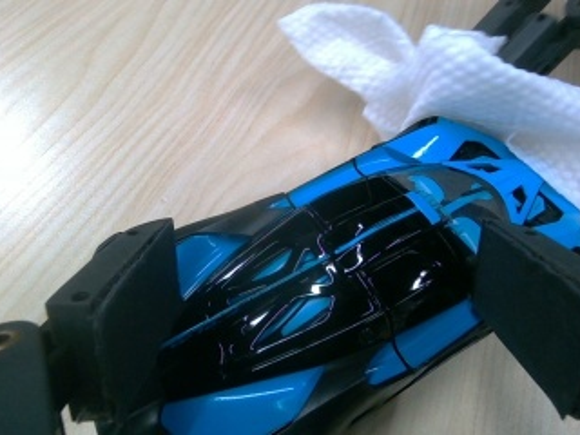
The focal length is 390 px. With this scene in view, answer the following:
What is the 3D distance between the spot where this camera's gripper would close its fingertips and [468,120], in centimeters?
6.7

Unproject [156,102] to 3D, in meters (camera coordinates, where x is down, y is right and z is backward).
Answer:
(-0.053, -0.061, -0.179)

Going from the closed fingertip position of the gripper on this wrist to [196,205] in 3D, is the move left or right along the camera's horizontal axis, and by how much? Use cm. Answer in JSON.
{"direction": "left", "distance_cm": 4.4}

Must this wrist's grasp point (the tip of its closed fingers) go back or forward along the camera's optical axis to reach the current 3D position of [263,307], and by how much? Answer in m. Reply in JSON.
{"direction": "back", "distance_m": 0.029}

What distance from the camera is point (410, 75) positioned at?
13.7 centimetres

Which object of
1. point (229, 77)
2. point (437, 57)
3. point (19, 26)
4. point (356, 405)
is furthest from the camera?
point (19, 26)

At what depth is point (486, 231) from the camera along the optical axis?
0.084m

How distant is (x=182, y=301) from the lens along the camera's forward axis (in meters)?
0.085

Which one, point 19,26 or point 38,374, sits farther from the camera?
point 19,26

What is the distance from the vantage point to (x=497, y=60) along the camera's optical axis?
0.386 ft

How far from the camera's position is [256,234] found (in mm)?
96

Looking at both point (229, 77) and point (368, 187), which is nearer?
point (368, 187)

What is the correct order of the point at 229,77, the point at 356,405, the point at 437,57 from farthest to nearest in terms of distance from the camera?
the point at 229,77 > the point at 437,57 > the point at 356,405

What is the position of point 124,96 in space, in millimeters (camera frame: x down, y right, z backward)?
(-56, -77, -182)

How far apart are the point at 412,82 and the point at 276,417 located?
4.50 inches

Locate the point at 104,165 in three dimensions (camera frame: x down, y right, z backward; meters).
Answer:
(-0.021, -0.075, -0.158)

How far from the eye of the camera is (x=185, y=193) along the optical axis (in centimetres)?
15.0

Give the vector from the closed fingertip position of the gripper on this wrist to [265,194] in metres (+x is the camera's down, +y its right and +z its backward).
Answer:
(-0.016, -0.018, -0.036)

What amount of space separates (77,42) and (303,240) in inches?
7.48

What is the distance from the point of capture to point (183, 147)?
0.163 m

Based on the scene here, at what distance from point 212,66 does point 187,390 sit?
0.161 metres

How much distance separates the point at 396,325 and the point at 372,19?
117mm

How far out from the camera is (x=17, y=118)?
6.84 inches

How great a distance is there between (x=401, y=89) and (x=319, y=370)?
10.4 cm

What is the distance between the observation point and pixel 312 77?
0.190 metres
